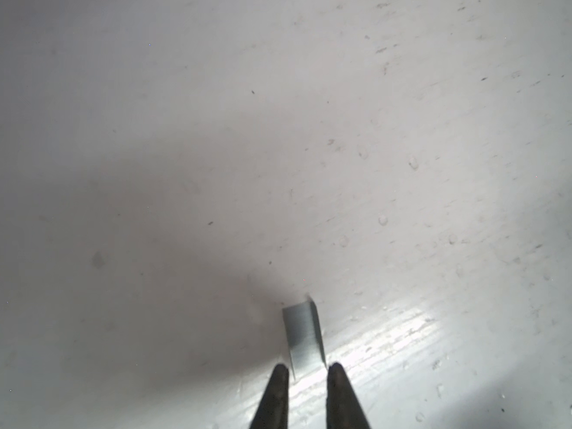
**How much approach distance remains between the fingertips and the short silvery staple strip at pixel [303, 337] in centimetres? A rough figure will do. Just the number.**
2

